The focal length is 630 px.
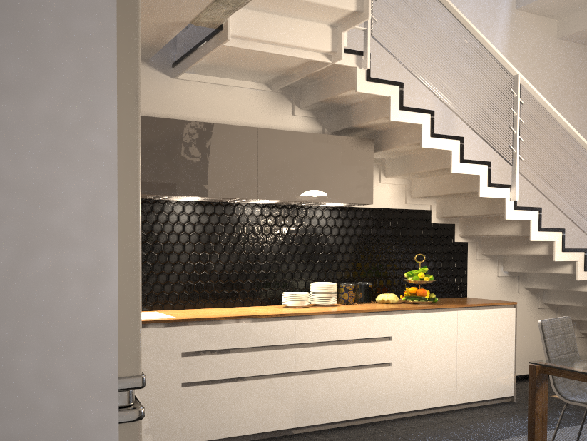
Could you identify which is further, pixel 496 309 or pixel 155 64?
pixel 496 309

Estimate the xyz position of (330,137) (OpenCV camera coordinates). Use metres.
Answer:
(0.29, -0.64, 5.01)

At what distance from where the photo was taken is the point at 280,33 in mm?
4134

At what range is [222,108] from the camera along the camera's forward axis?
495 cm

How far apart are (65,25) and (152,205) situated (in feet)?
13.9

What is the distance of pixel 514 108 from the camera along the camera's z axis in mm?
5201

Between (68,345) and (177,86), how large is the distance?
4509 mm

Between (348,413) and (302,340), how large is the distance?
28.1 inches

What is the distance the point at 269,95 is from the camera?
5162mm

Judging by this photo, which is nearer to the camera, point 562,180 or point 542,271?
point 562,180

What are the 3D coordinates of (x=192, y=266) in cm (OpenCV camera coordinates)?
(-77, 35, 476)

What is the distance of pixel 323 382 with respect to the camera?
4.60 m

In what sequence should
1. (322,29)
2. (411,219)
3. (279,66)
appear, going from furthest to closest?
(411,219)
(279,66)
(322,29)

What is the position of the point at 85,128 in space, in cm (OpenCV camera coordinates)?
(-16, -7, 47)

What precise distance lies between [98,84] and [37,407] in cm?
24

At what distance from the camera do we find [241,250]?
497 cm

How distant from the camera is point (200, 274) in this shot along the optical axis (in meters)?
4.78

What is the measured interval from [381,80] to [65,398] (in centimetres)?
435

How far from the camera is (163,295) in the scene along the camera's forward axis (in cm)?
463

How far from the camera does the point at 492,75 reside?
5063mm

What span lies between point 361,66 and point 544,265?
278 cm

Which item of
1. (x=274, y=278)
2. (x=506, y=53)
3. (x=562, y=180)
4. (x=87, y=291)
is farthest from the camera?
(x=506, y=53)

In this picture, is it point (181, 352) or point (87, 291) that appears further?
point (181, 352)
